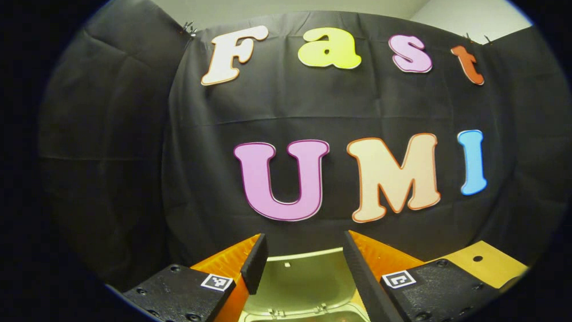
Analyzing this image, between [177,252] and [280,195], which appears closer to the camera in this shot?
[280,195]

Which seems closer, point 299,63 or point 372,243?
point 372,243

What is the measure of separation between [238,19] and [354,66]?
57.8 cm

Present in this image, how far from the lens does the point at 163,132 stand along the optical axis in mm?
606

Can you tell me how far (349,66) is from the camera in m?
0.483

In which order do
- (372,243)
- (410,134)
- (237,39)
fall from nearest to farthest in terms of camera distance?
(372,243), (410,134), (237,39)

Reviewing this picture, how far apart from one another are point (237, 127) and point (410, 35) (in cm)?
76.1

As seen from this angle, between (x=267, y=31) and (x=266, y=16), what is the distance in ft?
0.440

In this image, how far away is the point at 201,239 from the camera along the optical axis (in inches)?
23.68

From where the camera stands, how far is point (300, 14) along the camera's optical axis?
0.510 meters

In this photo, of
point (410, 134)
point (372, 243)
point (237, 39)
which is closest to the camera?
point (372, 243)

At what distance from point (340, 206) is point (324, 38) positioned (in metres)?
0.640

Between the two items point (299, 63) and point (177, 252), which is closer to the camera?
point (299, 63)

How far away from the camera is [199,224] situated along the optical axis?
0.596 meters

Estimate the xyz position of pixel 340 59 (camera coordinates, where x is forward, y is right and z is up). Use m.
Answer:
(0.487, 0.168, 0.369)

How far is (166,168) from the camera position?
60.4 cm

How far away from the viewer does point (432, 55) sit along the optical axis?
408mm

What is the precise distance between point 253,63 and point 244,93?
0.431ft

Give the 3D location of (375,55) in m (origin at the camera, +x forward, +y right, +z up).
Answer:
(0.469, 0.291, 0.403)

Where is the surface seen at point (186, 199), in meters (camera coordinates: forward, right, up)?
(0.600, -0.371, -0.164)

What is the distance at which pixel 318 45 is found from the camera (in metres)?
0.498

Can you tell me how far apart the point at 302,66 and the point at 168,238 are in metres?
0.922
